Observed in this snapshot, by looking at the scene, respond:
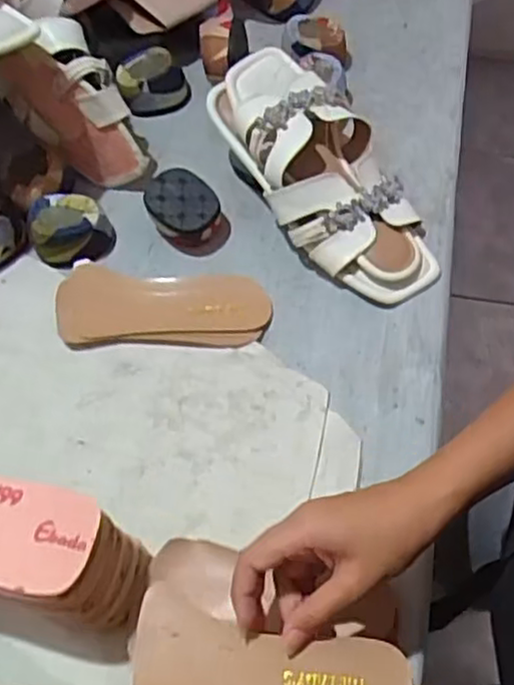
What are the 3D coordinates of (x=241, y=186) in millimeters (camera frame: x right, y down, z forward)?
(-11, -137, 620)

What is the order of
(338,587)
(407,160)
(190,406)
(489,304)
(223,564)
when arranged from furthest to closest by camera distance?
(489,304) > (407,160) > (190,406) > (223,564) > (338,587)

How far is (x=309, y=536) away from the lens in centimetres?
37.6

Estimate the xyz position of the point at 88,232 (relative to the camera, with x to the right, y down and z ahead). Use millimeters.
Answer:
(-133, -89, 586)

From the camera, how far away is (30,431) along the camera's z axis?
0.528 metres

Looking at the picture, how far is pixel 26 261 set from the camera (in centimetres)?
59.9

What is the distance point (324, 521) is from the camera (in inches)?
15.02

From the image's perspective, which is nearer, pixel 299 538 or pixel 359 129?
pixel 299 538

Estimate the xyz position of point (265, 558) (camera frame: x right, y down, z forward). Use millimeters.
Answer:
(6, 117, 378)

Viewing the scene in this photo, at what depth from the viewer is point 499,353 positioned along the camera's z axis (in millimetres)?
1366

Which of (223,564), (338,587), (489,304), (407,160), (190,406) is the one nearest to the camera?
(338,587)

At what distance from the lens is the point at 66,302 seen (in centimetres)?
57.0

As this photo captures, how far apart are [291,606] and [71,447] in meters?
0.208

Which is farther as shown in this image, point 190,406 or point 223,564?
point 190,406

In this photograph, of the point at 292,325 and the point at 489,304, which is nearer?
the point at 292,325

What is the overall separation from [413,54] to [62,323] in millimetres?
426

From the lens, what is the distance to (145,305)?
0.565m

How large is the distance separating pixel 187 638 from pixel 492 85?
5.050 ft

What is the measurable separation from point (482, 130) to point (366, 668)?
55.79 inches

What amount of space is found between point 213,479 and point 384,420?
130 mm

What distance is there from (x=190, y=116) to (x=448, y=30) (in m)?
0.276

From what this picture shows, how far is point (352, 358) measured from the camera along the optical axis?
536 mm

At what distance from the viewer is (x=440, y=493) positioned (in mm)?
375
